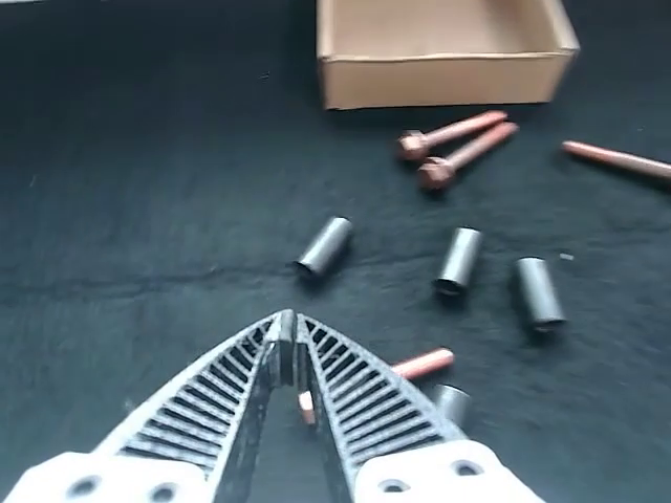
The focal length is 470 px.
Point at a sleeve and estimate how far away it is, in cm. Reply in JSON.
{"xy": [451, 402], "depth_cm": 22.6}
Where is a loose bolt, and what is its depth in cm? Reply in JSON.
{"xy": [421, 365], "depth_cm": 23.9}
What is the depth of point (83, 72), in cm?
47.4
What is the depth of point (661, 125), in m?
0.342
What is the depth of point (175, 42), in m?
0.494
